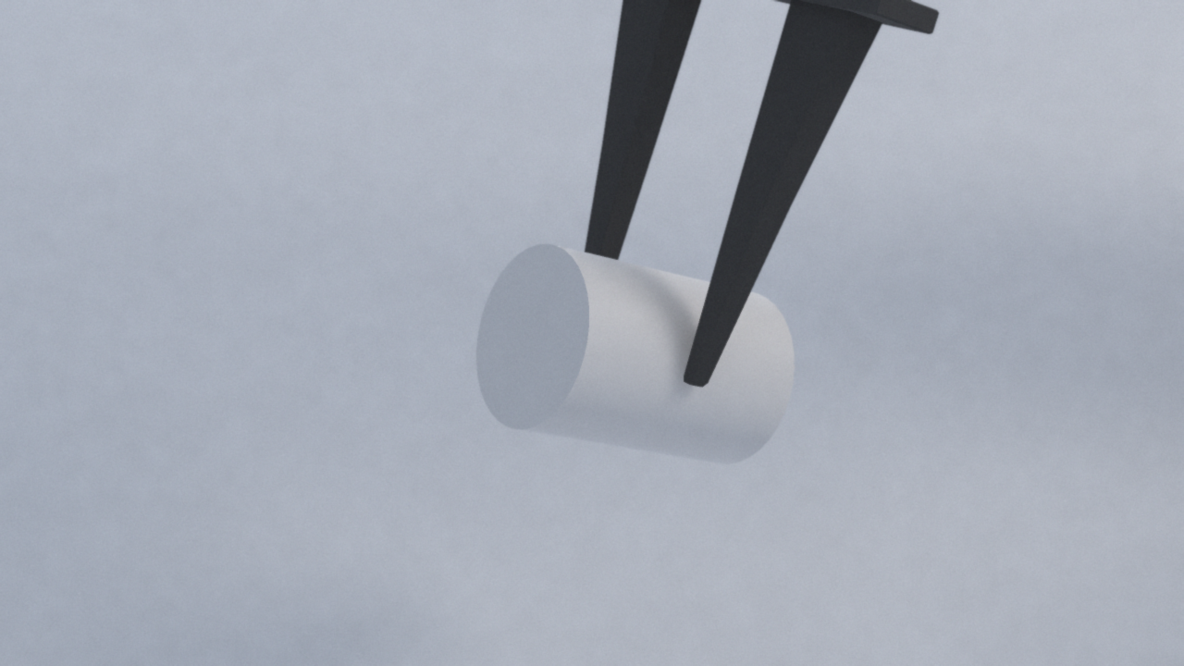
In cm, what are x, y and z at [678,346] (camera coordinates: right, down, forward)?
(2.2, 0.3, 52.7)

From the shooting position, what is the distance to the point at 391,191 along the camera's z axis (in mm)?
815

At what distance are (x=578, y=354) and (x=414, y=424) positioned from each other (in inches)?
7.66

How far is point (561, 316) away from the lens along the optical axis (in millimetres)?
520

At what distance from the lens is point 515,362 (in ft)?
1.746

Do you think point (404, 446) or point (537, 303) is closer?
point (537, 303)

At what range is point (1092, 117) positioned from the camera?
2.813 feet

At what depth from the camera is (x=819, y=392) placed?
70.9 centimetres

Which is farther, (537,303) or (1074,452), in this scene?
(1074,452)

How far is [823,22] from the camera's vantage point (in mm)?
505

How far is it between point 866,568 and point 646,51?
0.180 meters

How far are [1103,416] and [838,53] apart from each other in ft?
0.801

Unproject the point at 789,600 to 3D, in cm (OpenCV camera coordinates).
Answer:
(5.9, 8.0, 62.6)

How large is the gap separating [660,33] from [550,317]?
0.087 metres

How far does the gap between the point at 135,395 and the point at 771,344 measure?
259mm

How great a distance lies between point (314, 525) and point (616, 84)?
181 millimetres

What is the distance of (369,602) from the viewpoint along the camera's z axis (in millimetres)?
627

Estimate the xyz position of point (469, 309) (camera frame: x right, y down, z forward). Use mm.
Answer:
(-44, -8, 750)

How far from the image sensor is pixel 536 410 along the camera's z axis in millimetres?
522

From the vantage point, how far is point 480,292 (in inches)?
29.86
